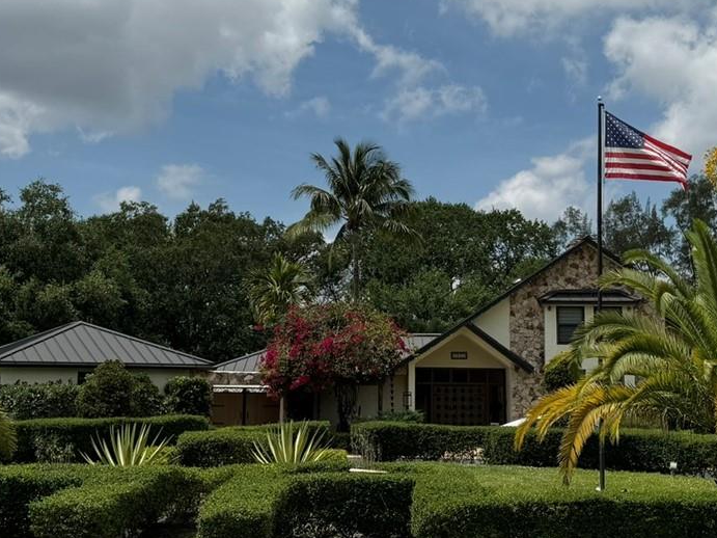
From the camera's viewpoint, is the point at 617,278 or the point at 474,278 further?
the point at 474,278

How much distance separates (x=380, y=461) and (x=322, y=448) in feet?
10.3

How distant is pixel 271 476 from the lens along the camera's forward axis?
1417 cm

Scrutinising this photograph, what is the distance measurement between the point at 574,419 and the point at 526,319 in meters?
23.6

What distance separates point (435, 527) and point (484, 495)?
756 millimetres

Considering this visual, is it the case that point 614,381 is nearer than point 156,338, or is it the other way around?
point 614,381

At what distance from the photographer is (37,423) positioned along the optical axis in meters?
25.5

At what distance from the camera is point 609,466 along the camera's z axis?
23942 millimetres

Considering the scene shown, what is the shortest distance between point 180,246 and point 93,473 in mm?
39752

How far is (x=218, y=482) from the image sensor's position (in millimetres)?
15465

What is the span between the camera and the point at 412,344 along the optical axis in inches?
1568

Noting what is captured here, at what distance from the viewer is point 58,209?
52443 mm

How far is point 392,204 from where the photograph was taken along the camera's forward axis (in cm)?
4089

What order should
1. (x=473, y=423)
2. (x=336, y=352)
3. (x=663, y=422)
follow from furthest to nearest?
(x=473, y=423) > (x=336, y=352) > (x=663, y=422)

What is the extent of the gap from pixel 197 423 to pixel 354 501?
15.0 meters

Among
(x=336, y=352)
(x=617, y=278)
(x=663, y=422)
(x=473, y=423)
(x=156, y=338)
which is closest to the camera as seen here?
(x=617, y=278)

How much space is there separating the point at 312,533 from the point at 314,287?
3790cm

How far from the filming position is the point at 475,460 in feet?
90.2

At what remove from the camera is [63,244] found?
51.3 meters

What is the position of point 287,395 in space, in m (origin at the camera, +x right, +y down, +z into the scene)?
(-2.52, 4.53, 35.61)

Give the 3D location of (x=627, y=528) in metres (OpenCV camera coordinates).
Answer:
(3.08, 2.96, 11.27)

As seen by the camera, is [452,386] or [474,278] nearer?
[452,386]

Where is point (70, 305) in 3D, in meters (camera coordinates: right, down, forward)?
(-14.16, 1.80, 48.84)
